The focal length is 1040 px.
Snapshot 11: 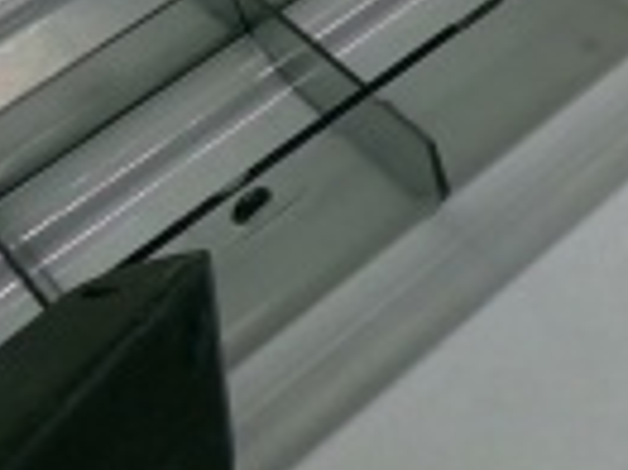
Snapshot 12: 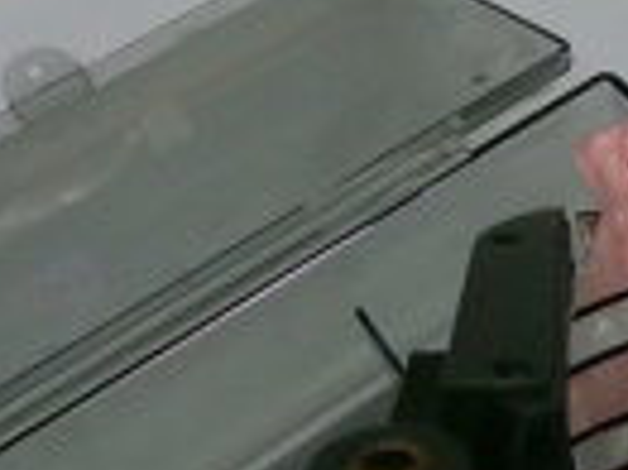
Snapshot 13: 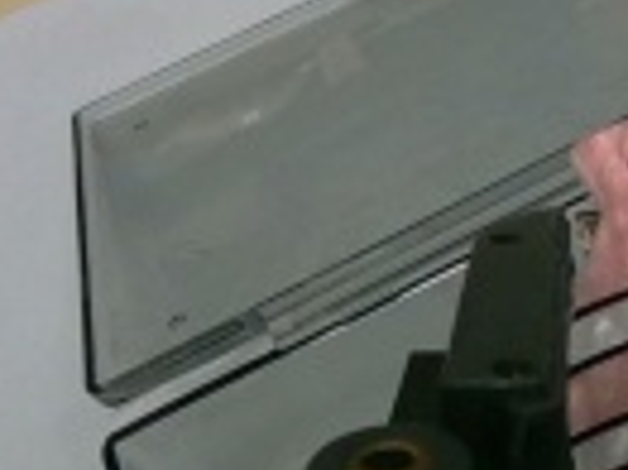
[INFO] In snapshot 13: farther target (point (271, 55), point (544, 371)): point (271, 55)
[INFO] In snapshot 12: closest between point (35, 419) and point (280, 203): point (35, 419)
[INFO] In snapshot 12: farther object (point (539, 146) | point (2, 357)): point (2, 357)
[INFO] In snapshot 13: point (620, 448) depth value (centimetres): 9
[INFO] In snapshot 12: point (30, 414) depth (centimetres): 18
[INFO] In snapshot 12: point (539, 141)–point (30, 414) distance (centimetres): 10
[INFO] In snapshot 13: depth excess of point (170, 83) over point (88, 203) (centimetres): 4
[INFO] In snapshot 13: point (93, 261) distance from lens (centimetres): 23
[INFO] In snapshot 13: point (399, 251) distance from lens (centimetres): 18
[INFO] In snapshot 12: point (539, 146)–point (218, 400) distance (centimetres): 8
